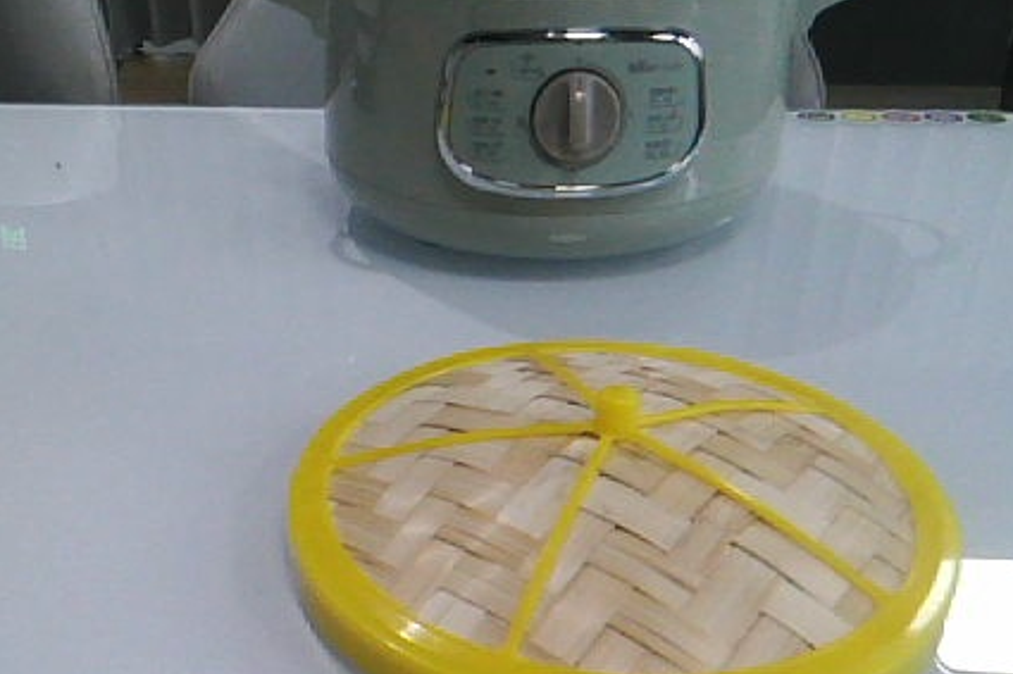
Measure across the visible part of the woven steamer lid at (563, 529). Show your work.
True size ≈ 21.0 cm
Edge pixels: (304, 459), (937, 631)
Apparent size = √((937 − 304)² + (631 − 459)²) = 656 px
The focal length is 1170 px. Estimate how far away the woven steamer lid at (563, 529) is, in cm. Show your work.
Distance = focal length × true size / apparent size = 1170 × 21.0 / 656 = 37.5 cm
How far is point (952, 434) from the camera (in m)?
0.47
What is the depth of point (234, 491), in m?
0.43
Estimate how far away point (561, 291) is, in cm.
58.3
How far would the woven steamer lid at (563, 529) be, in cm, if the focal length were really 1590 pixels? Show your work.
Distance = focal length × true size / apparent size = 1590 × 21.0 / 656 = 50.9 cm
